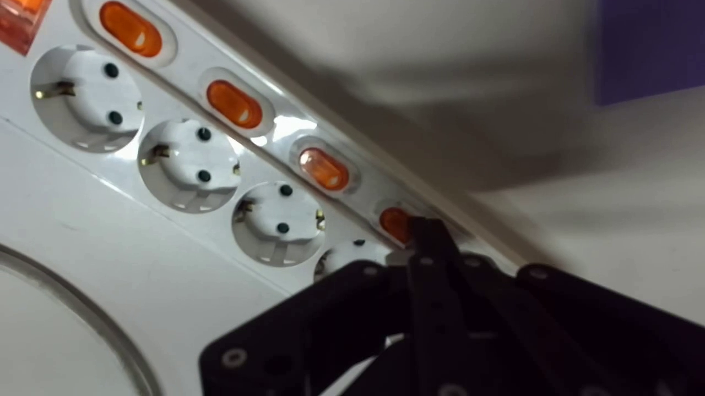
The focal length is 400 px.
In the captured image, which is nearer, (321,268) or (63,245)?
(321,268)

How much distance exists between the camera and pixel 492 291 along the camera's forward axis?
10.5 cm

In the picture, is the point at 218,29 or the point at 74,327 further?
the point at 74,327

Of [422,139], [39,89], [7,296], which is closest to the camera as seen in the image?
[39,89]

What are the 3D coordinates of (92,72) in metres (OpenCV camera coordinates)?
(-0.103, -0.050, 0.159)

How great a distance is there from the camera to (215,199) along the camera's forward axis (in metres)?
0.174

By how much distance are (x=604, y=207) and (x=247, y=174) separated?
7.12 inches

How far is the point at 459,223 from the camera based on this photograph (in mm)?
174

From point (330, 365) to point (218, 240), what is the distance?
3.36 inches

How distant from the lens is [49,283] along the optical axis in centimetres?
21.8

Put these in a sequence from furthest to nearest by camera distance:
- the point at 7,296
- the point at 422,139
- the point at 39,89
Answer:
the point at 7,296
the point at 422,139
the point at 39,89

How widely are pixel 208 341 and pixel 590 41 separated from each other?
0.831 feet

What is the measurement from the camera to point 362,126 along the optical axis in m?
0.191

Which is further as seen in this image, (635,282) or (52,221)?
(635,282)

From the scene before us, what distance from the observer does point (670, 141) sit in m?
0.198

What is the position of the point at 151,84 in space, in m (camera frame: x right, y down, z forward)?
(-0.073, -0.042, 0.146)

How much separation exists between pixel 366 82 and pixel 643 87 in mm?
128

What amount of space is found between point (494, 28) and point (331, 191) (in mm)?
101

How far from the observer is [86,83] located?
0.161 m

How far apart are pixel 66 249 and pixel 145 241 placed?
42mm

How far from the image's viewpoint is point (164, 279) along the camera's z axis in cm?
22.3

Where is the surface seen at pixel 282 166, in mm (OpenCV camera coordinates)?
(-29, -14, 162)

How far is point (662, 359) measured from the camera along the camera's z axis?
94mm
